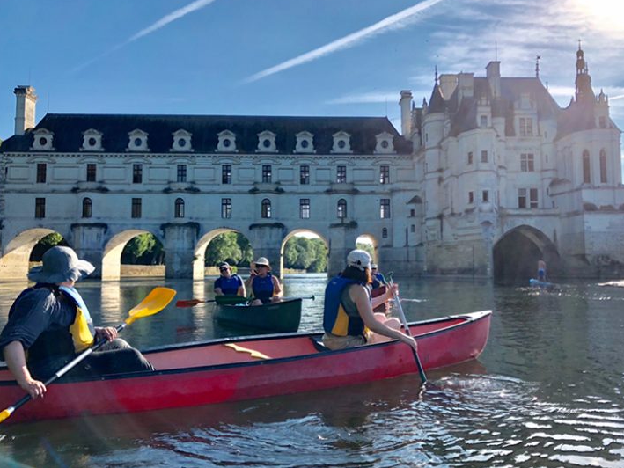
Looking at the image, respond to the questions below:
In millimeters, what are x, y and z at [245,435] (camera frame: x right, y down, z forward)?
(-639, 1959, 4832)

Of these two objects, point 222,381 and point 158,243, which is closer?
point 222,381

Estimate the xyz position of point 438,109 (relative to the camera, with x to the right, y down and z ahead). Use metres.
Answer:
(10.48, -10.29, 40.76)

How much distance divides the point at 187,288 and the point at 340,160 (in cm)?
2076

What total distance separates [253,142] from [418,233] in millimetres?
16576

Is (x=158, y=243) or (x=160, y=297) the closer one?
(x=160, y=297)

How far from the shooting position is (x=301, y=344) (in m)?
7.33

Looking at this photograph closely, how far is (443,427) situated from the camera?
492 cm

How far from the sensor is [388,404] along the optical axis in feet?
18.8

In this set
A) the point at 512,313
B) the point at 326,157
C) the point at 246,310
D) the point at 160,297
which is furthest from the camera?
the point at 326,157

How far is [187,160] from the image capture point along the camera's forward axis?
43.0 m

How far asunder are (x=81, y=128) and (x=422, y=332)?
43.1 m

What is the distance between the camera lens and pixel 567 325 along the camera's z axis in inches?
449

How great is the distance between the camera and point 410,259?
42232mm

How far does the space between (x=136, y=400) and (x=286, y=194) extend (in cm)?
3818

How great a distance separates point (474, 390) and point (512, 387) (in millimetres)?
505

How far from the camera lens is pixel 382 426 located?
5.01 m

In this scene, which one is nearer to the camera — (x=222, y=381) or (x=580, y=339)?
(x=222, y=381)

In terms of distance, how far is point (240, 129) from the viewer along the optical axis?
4514 cm

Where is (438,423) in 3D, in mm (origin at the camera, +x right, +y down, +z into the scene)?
(1293, 1933, 5034)

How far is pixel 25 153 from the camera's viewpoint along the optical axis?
4191 centimetres

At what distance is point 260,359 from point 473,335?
3.59 meters

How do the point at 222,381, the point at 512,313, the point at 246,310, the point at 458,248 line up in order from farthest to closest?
1. the point at 458,248
2. the point at 512,313
3. the point at 246,310
4. the point at 222,381
